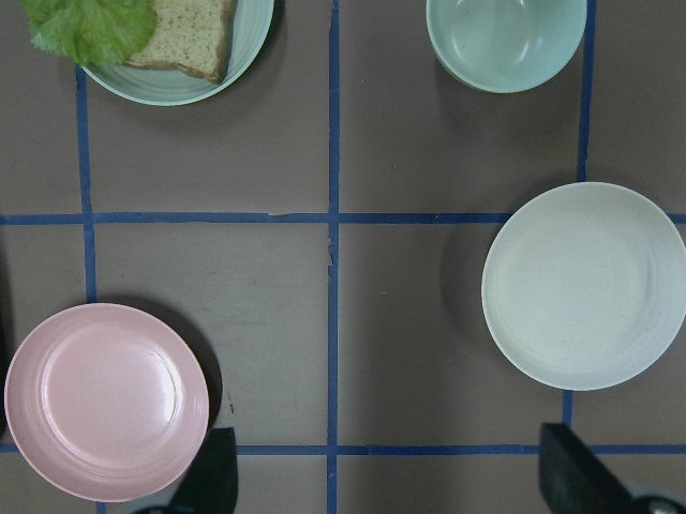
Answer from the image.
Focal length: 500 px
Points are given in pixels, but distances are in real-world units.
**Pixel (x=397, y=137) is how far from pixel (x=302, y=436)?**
31.9 cm

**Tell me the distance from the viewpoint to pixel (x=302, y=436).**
51.6 cm

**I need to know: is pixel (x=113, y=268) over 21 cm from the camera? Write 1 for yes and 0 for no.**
1

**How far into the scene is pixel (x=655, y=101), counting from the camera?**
48.0 cm

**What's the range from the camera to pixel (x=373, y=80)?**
47.8 cm

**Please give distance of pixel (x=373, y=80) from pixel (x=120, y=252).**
30.1 cm

